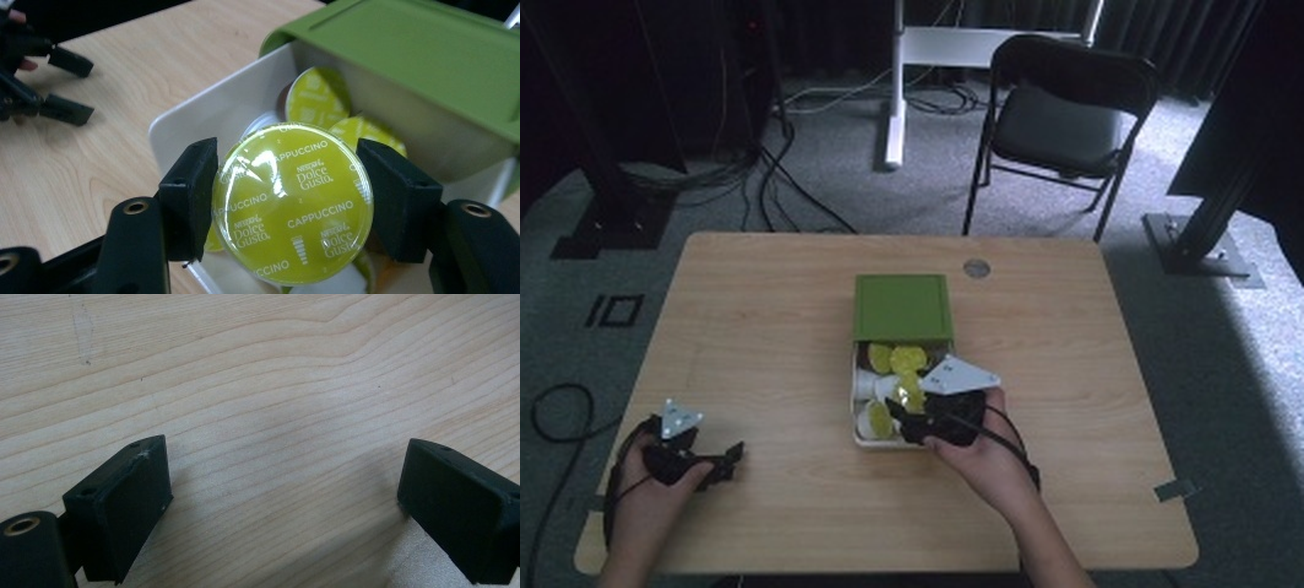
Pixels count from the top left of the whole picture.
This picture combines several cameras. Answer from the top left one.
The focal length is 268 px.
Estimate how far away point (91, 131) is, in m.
0.28
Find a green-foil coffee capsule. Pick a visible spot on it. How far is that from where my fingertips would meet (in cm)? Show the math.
Where the fingertips would meet: at (280, 162), depth ≈ 11.2 cm
Green-foil coffee capsule: at (293, 202), depth ≈ 7.3 cm
Ahead = object depth − fingertip depth = 7.3 − 11.2 = -3.9 cm
Right of the fingertips ≈ 0.0 cm
Down from the fingertips ≈ 0.9 cm
Total distance = √(ahead² + right² + down²) = √((-3.9)² + 0.0² + 0.9²) = 4.0 cm
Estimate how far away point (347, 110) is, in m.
0.19
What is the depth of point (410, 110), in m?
0.16
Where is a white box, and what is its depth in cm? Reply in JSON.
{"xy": [203, 115], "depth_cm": 15.5}
